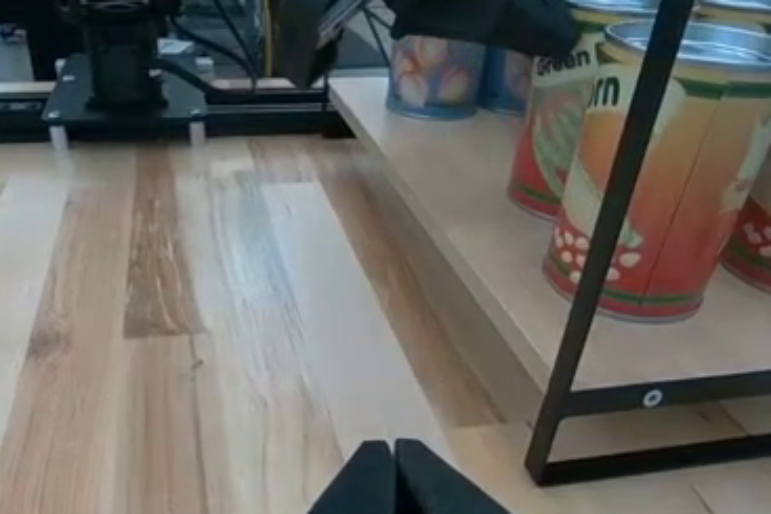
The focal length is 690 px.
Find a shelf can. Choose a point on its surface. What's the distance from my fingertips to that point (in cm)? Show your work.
Where the fingertips would meet: pixel (386, 475), depth: about 10.9 cm
Shelf can: pixel (435, 66), depth: about 45.7 cm
Ahead = object depth - fingertip depth = 45.7 - 10.9 = 34.8 cm
Right of the fingertips: about 6.7 cm
Down from the fingertips: about -21.6 cm
Distance = sqrt(ahead^2 + right^2 + down^2) = sqrt(34.8^2 + 6.7^2 + (-21.6)^2) = 41.5 cm
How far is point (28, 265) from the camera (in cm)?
38.1
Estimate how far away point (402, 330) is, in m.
0.34
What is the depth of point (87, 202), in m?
0.45
